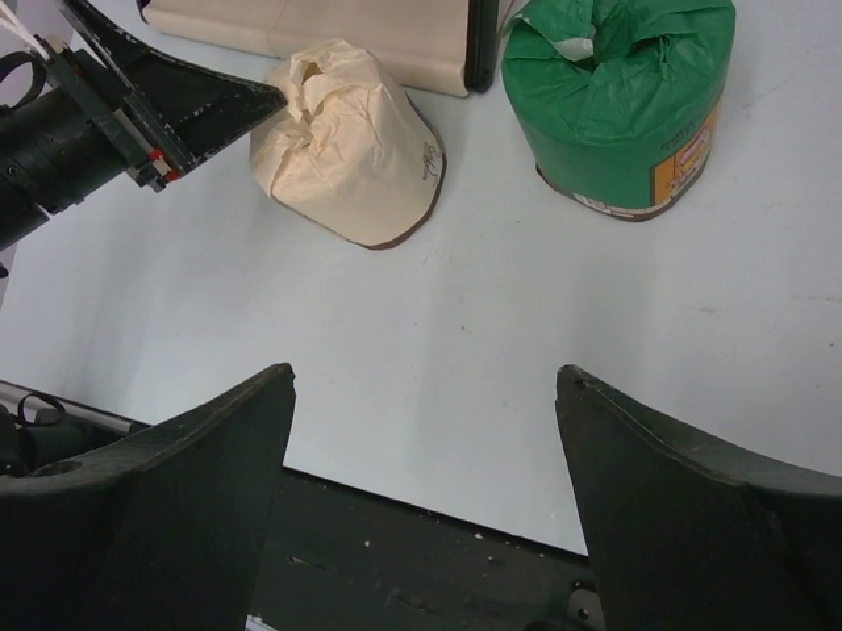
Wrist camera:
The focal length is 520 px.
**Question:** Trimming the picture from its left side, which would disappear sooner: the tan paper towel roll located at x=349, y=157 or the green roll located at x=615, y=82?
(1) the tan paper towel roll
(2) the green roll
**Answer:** (1)

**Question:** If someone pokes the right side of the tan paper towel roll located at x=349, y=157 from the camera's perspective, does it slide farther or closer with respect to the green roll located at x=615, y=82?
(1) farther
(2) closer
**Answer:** (1)

